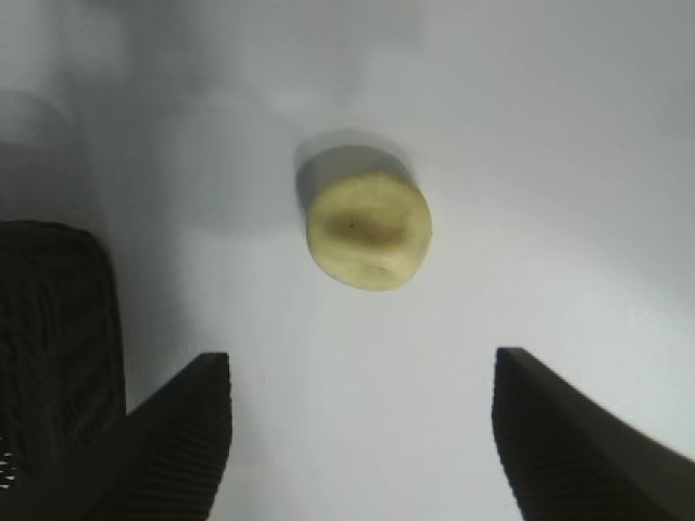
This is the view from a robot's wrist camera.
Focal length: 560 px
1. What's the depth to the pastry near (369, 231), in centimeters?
25.0 cm
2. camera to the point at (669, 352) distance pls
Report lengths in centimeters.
27.4 cm
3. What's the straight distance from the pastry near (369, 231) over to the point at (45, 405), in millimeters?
149 mm
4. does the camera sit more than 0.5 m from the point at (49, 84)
nope
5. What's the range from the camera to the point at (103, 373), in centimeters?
28.2 cm
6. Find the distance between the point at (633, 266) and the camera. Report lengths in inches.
10.6 in
